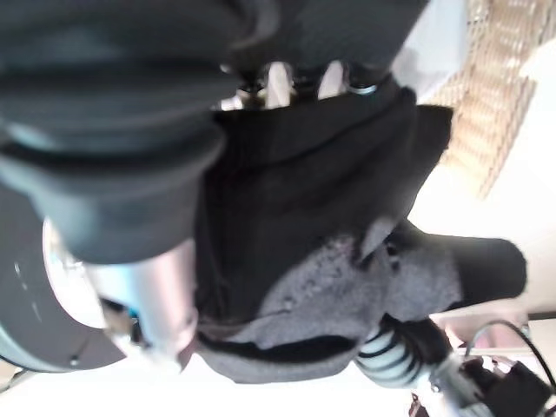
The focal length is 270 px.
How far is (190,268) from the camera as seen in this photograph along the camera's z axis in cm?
8.9

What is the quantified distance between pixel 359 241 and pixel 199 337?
0.292 ft

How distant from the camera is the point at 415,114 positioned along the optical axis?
0.421ft

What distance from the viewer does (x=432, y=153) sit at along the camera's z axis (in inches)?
5.50

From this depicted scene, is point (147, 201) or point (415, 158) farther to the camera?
point (415, 158)

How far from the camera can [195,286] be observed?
0.358 feet

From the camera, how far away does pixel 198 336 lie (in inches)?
4.95

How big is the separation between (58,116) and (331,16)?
0.201ft

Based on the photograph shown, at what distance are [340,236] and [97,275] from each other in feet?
0.319

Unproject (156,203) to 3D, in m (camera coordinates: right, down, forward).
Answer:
(-0.026, -0.004, 0.066)

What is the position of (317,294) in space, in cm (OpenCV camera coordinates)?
(2.6, 3.7, 13.7)

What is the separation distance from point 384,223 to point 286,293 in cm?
5.8

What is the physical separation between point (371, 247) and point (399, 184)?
33mm

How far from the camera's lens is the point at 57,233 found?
71mm

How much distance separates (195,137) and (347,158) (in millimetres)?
78

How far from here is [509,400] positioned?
0.781ft

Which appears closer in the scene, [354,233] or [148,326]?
[148,326]

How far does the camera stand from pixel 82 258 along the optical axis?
0.073 metres

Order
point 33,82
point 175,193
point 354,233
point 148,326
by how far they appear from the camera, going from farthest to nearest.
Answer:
point 354,233
point 148,326
point 175,193
point 33,82

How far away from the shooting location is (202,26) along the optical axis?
0.049m

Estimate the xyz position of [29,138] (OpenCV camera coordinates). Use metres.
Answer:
(-0.045, -0.016, 0.052)

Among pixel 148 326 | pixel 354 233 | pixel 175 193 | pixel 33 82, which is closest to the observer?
pixel 33 82

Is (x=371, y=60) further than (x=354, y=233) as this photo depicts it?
No
